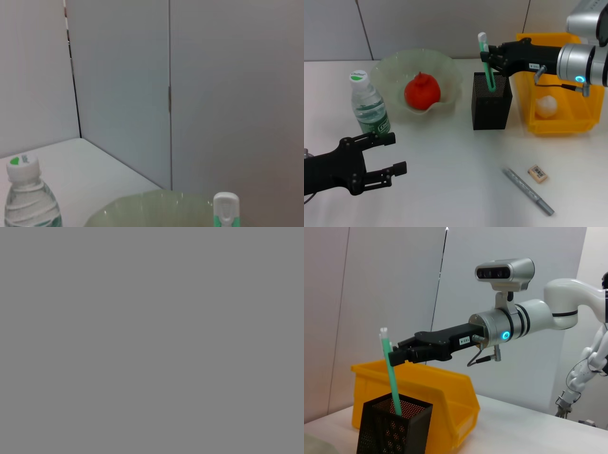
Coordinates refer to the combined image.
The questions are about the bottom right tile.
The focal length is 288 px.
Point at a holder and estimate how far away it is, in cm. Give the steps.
Position in the image: (394, 428)
Edge pixels: (360, 421), (429, 430)
Apparent size = √((429 − 360)² + (430 − 421)²) = 70 px
Real size ≈ 9.8 cm
Depth = focal length × real size / apparent size = 288 × 9.8 / 70 = 40.3 cm
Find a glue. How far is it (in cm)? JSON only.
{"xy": [390, 371], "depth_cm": 39.0}
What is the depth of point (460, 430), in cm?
48.2
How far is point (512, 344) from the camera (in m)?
0.867
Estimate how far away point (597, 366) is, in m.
1.841
